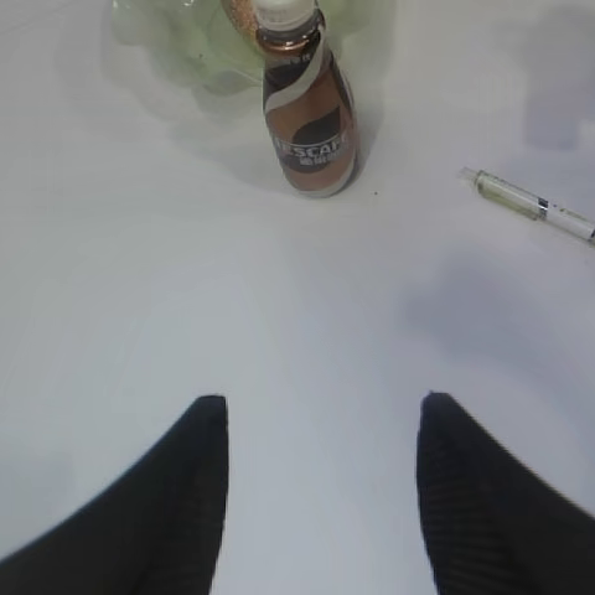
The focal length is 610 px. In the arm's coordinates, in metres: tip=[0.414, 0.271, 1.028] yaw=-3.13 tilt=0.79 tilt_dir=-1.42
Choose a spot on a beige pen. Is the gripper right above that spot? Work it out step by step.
Beige pen: pixel (490, 186)
Going straight down, the gripper lands at: (377, 512)
Error right in the image ≈ 0.082 m
Error up in the image ≈ 0.206 m
Image right, in the arm's axes = (cos(yaw), sin(yaw)) = (cos(-3.13), sin(-3.13)) = (-1.000, -0.012)
Image up, in the arm's axes = (-sin(yaw), cos(yaw)) = (0.012, -1.000)
Move = error right · image right + error up · image up = 0.082 · (-1.000, -0.012) + 0.206 · (0.012, -1.000) = (-0.080, -0.207) m
New position = tip + move = (0.414, 0.271) + (-0.080, -0.207) = (0.334, 0.064) m
Length of the move = √((-0.080)² + (-0.207)²) = 0.222 m
Lined up (within 0.02 m)? 0.222 ≥ 0.02, so no
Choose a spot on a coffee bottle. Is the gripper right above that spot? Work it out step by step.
Coffee bottle: pixel (308, 104)
Going straight down, the gripper lands at: (377, 512)
Error right in the image ≈ -0.030 m
Error up in the image ≈ 0.215 m
Image right, in the arm's axes = (cos(yaw), sin(yaw)) = (cos(-3.13), sin(-3.13)) = (-1.000, -0.012)
Image up, in the arm's axes = (-sin(yaw), cos(yaw)) = (0.012, -1.000)
Move = error right · image right + error up · image up = -0.030 · (-1.000, -0.012) + 0.215 · (0.012, -1.000) = (0.033, -0.215) m
New position = tip + move = (0.414, 0.271) + (0.033, -0.215) = (0.447, 0.056) m
Length of the move = √(0.033² + (-0.215)²) = 0.218 m
Lined up (within 0.02 m)? 0.218 ≥ 0.02, so no
